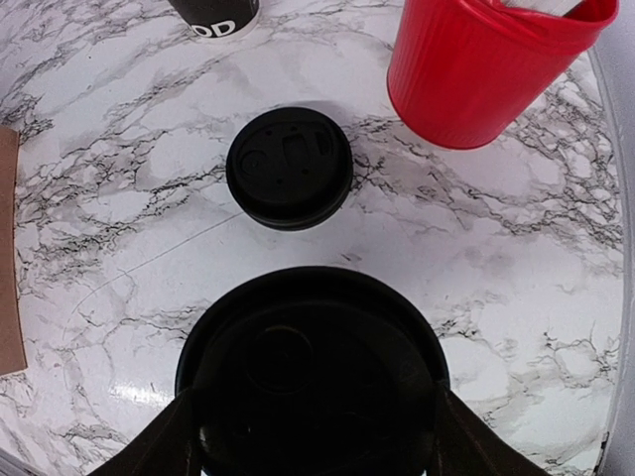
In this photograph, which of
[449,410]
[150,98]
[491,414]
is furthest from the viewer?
[150,98]

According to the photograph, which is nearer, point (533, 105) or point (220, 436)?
point (220, 436)

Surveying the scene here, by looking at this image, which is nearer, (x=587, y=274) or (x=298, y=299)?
(x=298, y=299)

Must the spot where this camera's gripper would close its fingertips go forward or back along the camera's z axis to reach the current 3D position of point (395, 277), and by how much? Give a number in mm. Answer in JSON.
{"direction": "forward", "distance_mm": 138}

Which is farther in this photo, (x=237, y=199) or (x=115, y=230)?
(x=115, y=230)

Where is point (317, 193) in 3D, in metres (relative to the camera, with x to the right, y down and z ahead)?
(0.005, -0.026, 0.212)

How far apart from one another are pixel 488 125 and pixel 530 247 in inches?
3.97

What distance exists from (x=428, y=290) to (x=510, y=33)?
0.17m

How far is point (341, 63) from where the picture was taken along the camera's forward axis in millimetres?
254

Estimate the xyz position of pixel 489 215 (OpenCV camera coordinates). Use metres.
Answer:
(0.134, -0.015, 0.231)

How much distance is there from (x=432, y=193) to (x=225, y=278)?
0.528 ft

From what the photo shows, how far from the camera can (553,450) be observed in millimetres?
201

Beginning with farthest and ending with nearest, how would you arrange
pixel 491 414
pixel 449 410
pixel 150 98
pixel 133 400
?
pixel 150 98 > pixel 133 400 > pixel 491 414 > pixel 449 410

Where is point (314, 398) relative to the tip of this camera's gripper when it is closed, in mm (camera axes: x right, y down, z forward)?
(0, -9, -10)

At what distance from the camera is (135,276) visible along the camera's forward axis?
248mm

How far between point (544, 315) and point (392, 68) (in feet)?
0.72

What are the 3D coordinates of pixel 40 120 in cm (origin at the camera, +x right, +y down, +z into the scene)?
(-29.3, -12.5, 27.9)

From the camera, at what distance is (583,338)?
0.21m

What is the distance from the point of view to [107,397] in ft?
0.78

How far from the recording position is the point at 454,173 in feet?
0.78

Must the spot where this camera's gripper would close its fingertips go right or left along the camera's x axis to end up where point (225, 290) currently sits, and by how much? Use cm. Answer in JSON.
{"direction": "left", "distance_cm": 6.1}

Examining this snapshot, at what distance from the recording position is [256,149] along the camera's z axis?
0.730 ft

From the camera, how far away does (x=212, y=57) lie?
26.5 centimetres

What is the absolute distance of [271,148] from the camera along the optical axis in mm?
222

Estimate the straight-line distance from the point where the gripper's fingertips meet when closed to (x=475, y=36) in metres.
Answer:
0.16

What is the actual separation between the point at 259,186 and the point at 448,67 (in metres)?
0.13

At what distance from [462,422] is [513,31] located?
0.464 feet
